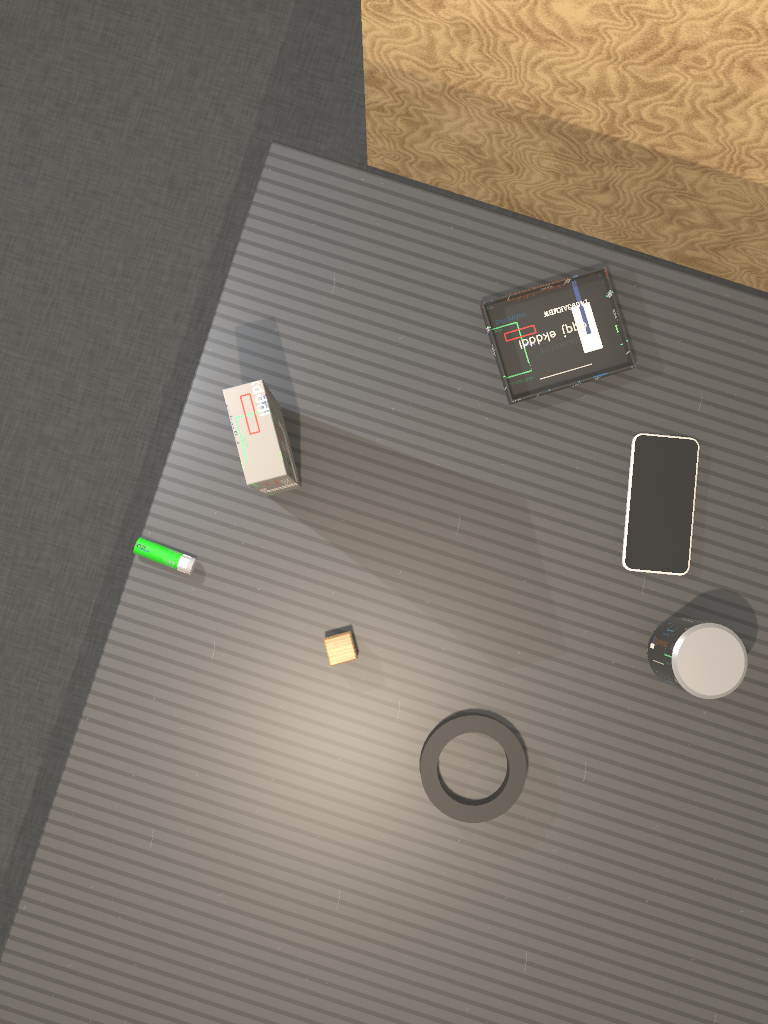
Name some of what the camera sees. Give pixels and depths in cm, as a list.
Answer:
- battery (165, 556): 117.5 cm
- can (697, 657): 107.9 cm

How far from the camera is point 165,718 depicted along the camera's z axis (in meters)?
1.186

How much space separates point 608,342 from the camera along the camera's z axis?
1201 millimetres

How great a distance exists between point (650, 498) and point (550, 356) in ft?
0.612

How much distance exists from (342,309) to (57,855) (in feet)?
2.160

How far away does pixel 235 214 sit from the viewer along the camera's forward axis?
2163 millimetres

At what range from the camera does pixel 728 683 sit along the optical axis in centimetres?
107.8

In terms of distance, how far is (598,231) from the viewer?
2.123 meters

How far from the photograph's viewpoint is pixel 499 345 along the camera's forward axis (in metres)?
1.201

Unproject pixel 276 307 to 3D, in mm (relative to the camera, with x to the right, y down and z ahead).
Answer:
(-117, -222, 1205)

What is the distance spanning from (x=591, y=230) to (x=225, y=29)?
819 mm

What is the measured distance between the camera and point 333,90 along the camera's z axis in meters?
2.174

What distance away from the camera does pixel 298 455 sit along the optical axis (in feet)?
3.932

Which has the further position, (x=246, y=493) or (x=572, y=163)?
(x=572, y=163)

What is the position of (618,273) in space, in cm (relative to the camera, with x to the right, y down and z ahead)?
(25.5, -25.9, 120.7)

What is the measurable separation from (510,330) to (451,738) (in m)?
0.440

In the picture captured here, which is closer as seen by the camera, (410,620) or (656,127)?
(410,620)

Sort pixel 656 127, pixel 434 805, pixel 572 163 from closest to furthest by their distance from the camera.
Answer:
pixel 434 805 → pixel 656 127 → pixel 572 163
